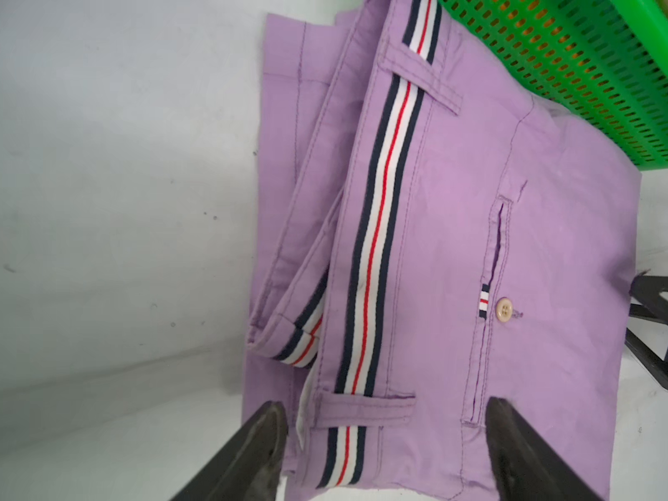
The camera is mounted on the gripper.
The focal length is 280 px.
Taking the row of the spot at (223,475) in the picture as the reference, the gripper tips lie above it.
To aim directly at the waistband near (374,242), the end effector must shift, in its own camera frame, up.
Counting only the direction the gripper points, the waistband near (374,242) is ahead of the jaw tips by 2.6 inches.
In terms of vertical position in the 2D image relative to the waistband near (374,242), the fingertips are further down.
